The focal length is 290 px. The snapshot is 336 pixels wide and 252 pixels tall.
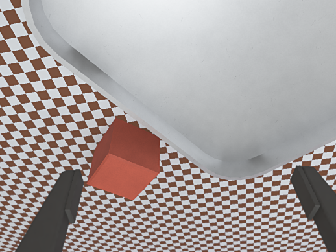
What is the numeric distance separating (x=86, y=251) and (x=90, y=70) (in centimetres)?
28.7

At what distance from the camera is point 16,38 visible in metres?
0.185

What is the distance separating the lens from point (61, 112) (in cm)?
22.5

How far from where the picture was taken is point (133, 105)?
204mm

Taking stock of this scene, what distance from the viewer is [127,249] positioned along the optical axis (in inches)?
14.93

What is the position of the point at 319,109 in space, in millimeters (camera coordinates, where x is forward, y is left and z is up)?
(221, -111, 12)

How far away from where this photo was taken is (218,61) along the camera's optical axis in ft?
0.635

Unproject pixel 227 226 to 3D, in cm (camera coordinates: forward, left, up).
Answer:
(33.9, -6.9, -11.6)

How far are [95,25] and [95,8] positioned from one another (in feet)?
0.034

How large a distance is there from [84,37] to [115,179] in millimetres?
101

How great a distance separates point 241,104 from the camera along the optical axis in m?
0.217

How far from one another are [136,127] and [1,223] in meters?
0.228

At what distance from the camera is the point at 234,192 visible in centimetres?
29.5

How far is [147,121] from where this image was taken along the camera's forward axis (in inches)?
8.14

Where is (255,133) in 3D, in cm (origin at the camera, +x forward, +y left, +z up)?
(23.7, -7.0, -0.6)

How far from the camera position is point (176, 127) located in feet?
0.762
